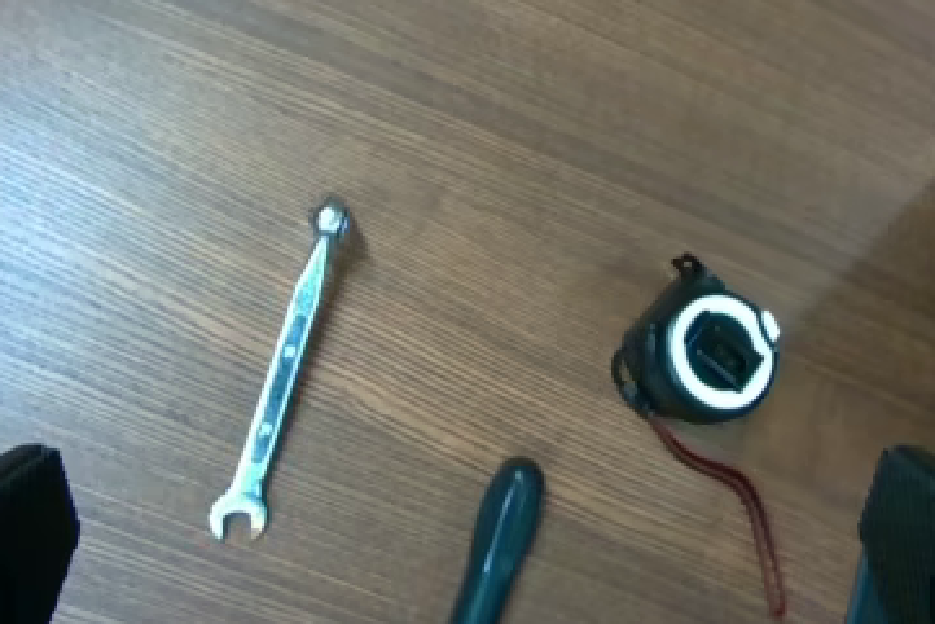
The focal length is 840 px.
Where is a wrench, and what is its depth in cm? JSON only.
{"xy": [242, 501], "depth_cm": 30.4}
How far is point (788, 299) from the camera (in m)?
0.384
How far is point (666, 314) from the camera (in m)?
0.334
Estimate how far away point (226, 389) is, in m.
0.317
